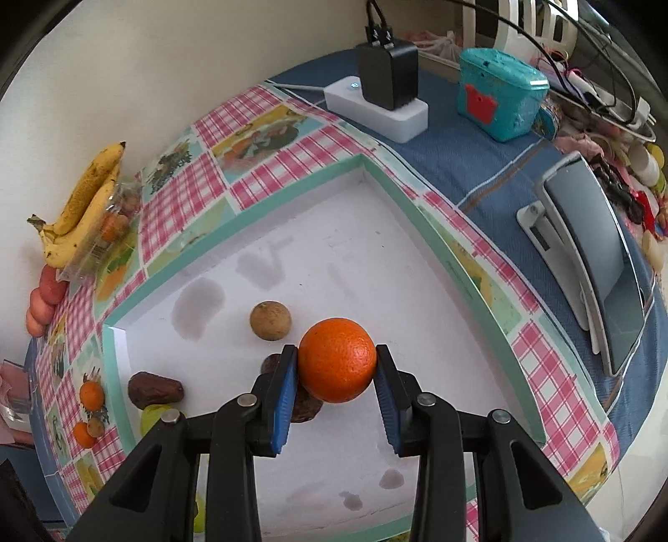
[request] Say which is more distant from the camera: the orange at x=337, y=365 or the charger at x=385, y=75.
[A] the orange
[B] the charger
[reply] [B] the charger
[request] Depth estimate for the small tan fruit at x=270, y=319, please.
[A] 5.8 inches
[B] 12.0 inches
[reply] [A] 5.8 inches
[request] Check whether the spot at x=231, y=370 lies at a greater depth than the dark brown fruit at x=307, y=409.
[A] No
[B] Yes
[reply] [B] Yes
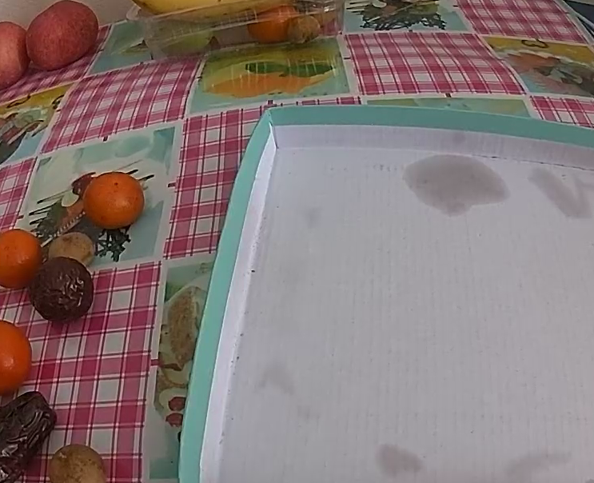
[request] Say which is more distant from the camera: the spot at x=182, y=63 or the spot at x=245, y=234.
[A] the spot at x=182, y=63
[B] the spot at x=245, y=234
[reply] [A] the spot at x=182, y=63
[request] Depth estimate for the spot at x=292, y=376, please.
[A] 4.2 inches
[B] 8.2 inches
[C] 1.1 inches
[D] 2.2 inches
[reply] [B] 8.2 inches
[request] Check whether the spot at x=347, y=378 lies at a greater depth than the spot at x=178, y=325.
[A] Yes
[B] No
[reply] [B] No
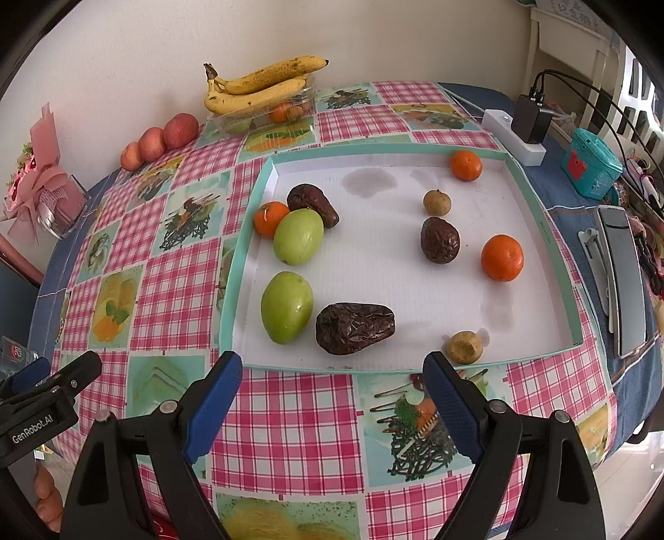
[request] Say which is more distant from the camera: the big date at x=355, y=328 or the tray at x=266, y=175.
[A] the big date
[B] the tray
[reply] [B] the tray
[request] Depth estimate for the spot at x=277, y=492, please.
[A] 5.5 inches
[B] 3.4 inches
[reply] [A] 5.5 inches
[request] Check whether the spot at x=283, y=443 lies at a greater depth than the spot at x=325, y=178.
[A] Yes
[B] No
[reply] [B] No
